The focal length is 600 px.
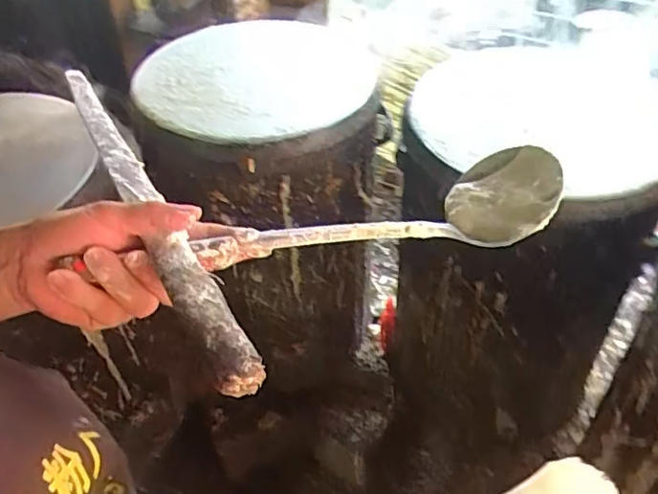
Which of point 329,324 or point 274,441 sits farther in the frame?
point 274,441

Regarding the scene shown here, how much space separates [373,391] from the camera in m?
1.301

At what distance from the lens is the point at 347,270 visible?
1.087 meters

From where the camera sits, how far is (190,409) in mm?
1218

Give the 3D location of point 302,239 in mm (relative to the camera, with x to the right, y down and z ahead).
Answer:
(-18, -5, 411)

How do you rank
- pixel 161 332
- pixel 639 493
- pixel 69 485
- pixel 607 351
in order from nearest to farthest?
pixel 69 485 → pixel 639 493 → pixel 161 332 → pixel 607 351

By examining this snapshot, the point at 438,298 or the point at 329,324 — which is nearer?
the point at 438,298

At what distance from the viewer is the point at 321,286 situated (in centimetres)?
102.6

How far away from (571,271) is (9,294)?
2.216 feet

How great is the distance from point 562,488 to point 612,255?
1.280ft

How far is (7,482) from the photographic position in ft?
0.913

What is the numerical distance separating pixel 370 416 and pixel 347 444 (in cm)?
7.5

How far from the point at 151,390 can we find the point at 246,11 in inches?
30.40

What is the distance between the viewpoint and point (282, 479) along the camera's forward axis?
135.1cm

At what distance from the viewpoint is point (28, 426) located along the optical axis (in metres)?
0.312

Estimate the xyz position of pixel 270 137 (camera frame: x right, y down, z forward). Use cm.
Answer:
(-8.0, -14.8, 81.7)

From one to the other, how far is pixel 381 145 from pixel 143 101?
0.393 metres

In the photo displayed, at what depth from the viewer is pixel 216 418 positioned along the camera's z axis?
1293 mm

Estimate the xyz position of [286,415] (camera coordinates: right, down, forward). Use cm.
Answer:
(-9.2, 36.4, 130.9)

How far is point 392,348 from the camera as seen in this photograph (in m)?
1.137

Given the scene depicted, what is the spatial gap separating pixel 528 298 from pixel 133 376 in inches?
25.01

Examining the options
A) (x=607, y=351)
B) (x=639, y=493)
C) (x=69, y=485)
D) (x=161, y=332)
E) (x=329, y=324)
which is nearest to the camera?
(x=69, y=485)

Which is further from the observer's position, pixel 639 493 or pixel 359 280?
pixel 359 280
